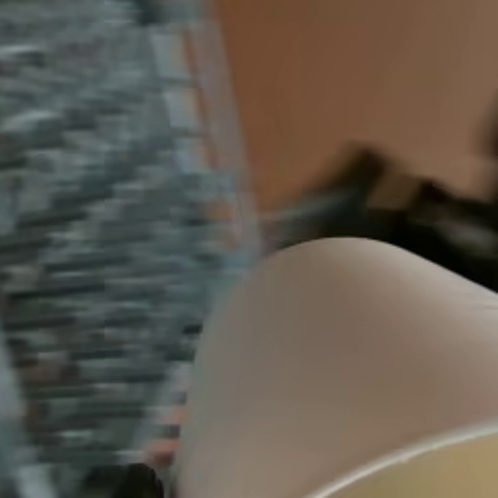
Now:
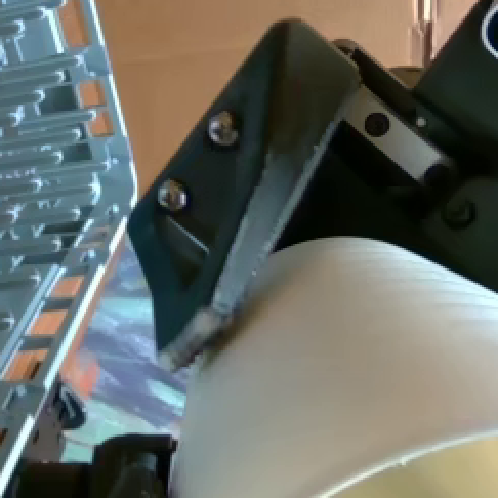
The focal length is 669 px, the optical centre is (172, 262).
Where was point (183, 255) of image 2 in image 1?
moved
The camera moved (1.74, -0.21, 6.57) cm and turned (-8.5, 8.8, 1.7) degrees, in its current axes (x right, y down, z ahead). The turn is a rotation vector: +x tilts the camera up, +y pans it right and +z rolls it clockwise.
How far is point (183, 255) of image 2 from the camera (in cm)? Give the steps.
In image 1: it moved, so can't triangulate
Depth by eye ≈ 13.7 cm
